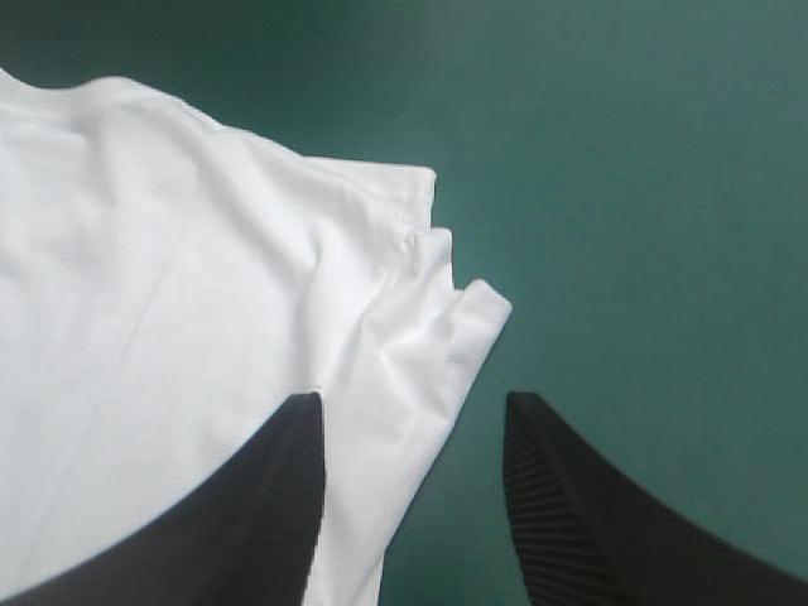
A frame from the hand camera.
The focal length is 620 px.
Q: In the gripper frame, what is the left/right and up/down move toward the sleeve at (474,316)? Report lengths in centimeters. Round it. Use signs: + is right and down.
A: (4, 7)
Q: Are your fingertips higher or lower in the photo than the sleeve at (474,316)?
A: lower
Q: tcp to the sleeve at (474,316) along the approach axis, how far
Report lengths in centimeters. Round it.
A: 20
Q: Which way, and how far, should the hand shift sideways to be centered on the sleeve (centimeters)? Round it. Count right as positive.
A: 4
